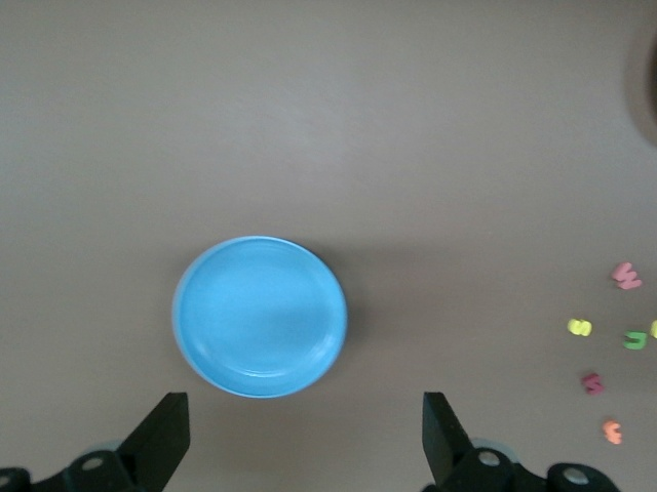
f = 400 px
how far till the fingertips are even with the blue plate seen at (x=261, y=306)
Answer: 0.312 m or so.
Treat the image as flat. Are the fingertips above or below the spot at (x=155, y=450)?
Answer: In the image, the fingertips are above the spot at (x=155, y=450).
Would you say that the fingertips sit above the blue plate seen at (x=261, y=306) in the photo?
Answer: No.
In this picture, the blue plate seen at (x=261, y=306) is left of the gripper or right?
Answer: The answer is left.
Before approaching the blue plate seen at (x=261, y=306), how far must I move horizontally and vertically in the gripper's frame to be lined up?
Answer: Move the gripper 0.075 m left and 0.033 m down.
